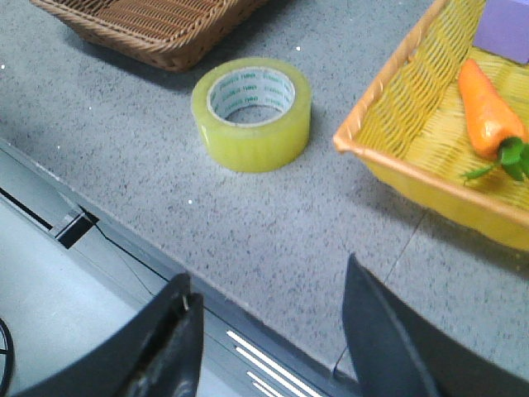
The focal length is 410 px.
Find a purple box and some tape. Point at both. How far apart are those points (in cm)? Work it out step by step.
Purple box: at (502, 35), depth ≈ 42.0 cm
Tape: at (261, 146), depth ≈ 35.7 cm
Offset in the image plane ≈ 27.4 cm
Depth offset = 42.0 - 35.7 = 6.3 cm
Straight-line distance = √(offset in the image plane² + depth offset²) = √(27.4² + 6.3²) = 28.1 cm
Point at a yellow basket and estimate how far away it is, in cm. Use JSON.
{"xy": [405, 128], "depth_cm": 36.1}
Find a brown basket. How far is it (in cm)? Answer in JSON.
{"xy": [136, 22], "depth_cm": 52.6}
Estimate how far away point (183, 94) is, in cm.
45.8
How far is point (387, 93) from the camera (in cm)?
33.8
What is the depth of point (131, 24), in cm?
52.3
